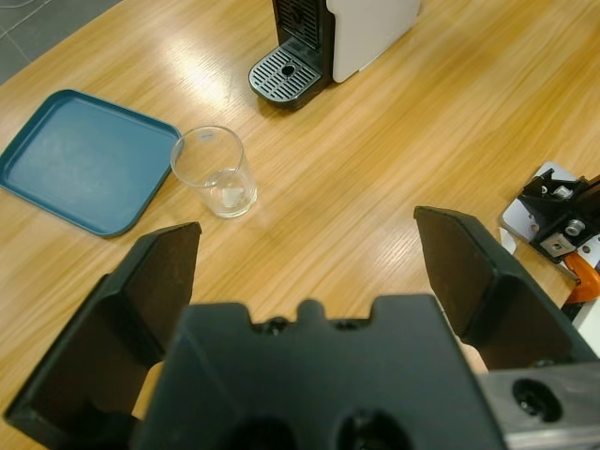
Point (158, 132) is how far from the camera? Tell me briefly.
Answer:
38.2cm or so.
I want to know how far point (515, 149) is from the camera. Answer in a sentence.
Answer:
I'd say 35.8cm.
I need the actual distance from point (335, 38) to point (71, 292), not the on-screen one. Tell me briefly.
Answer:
42.9cm or so.
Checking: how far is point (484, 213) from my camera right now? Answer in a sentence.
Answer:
Point (484, 213) sits about 33.4cm away.
